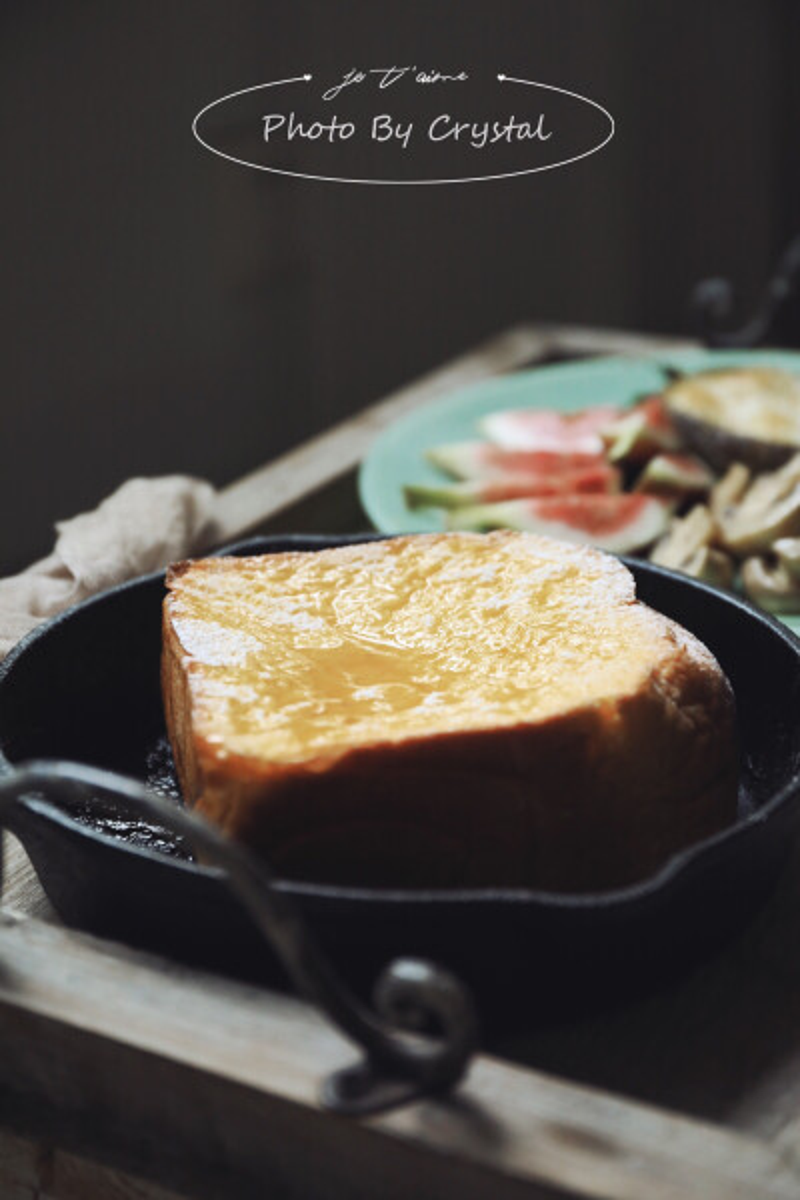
Lengthwise, the thick french toast slice comes in at around 13.0 cm.
From where the picture was taken, the thick french toast slice is about 48.4 cm away.
